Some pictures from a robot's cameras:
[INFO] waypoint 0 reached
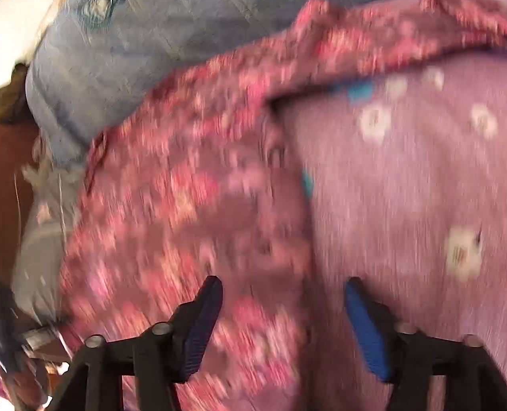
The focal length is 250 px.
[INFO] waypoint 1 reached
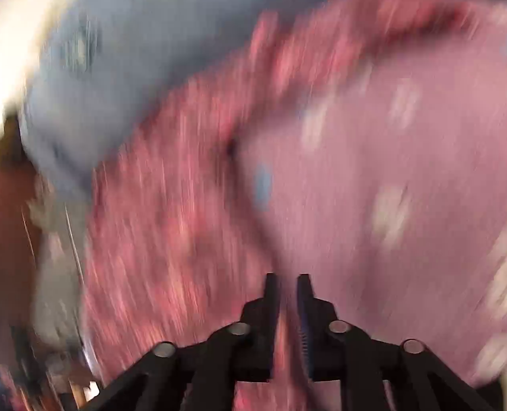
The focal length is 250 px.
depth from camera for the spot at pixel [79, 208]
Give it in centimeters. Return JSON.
{"estimate_cm": 64.9}
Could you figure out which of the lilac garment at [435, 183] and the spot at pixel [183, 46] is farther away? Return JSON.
{"estimate": "spot at pixel [183, 46]"}
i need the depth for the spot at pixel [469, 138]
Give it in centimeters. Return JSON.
{"estimate_cm": 10.5}
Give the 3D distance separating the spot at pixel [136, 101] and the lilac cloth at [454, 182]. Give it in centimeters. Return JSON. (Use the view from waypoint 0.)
{"estimate_cm": 56.2}
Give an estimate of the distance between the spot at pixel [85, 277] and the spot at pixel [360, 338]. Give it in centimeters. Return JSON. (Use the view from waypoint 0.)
{"estimate_cm": 36.5}
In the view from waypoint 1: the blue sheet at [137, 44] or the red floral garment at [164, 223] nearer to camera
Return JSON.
{"estimate": "red floral garment"}
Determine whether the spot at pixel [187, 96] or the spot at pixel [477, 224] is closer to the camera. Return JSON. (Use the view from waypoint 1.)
{"estimate": "spot at pixel [477, 224]"}
